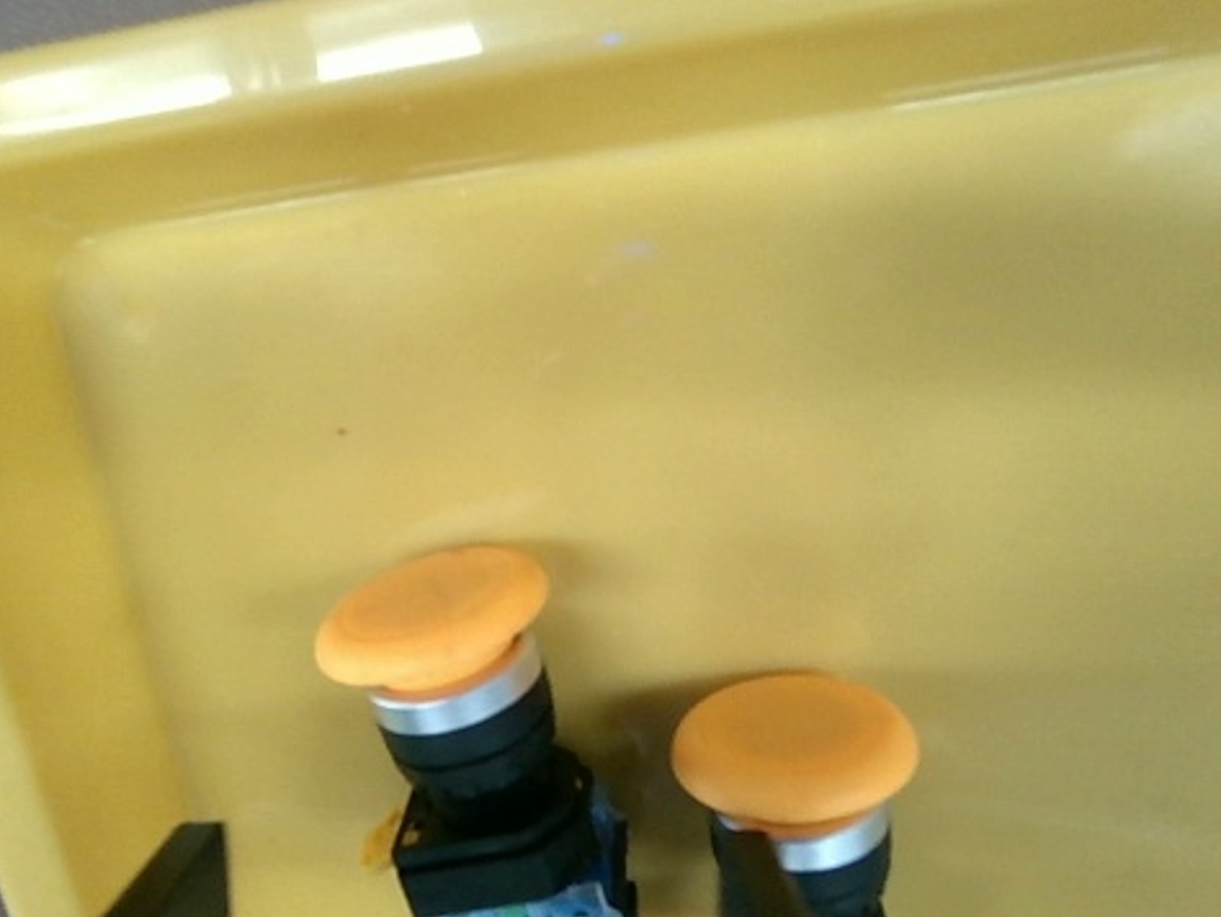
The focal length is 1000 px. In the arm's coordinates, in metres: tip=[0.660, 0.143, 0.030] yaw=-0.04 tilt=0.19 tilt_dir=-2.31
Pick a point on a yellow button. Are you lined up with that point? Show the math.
Yellow button: pixel (490, 779)
Going straight down, the gripper lands at: (482, 864)
Offset right in the picture ≈ 0.002 m
Offset up in the picture ≈ 0.015 m
Picture right, in the arm's axes = (cos(yaw), sin(yaw)) = (cos(-0.04), sin(-0.04)) = (0.999, -0.040)
Picture up, in the arm's axes = (-sin(yaw), cos(yaw)) = (0.040, 0.999)
Move = offset right × picture right + offset up × picture up = 0.002 × (0.999, -0.040) + 0.015 × (0.040, 0.999) = (0.003, 0.015) m
New position = tip + move = (0.660, 0.143) + (0.003, 0.015) = (0.663, 0.158) m
Distance to move = √(0.003² + 0.015²) = 0.015 m
Lined up (within 0.02 m)? 0.015 < 0.02, so yes
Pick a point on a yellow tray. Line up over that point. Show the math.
Yellow tray: pixel (877, 266)
Going straight down, the gripper lands at: (482, 864)
Offset right in the picture ≈ 0.061 m
Offset up in the picture ≈ 0.095 m
Picture right, in the arm's axes = (cos(yaw), sin(yaw)) = (cos(-0.04), sin(-0.04)) = (0.999, -0.040)
Picture up, in the arm's axes = (-sin(yaw), cos(yaw)) = (0.040, 0.999)
Move = offset right × picture right + offset up × picture up = 0.061 × (0.999, -0.040) + 0.095 × (0.040, 0.999) = (0.065, 0.092) m
New position = tip + move = (0.660, 0.143) + (0.065, 0.092) = (0.725, 0.235) m
Distance to move = √(0.065² + 0.092²) = 0.113 m
Lined up already (within 0.02 m)? 0.113 ≥ 0.02, so no
